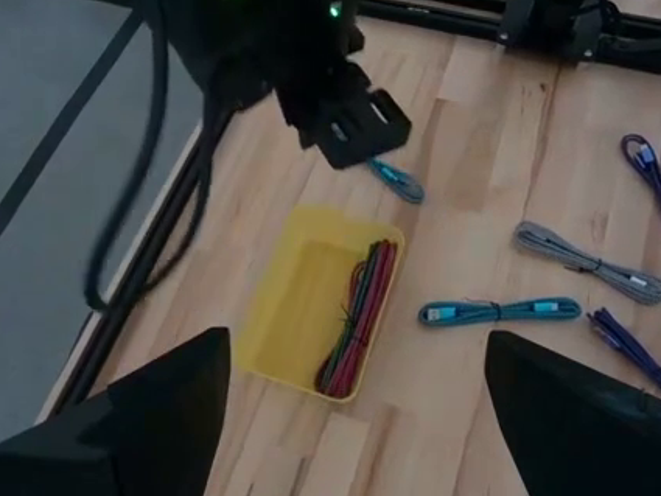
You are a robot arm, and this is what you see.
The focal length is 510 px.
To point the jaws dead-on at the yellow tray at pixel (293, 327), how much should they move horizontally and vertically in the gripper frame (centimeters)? 4.4 cm left, 19.1 cm down
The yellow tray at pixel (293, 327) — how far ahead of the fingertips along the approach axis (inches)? 15.8 in
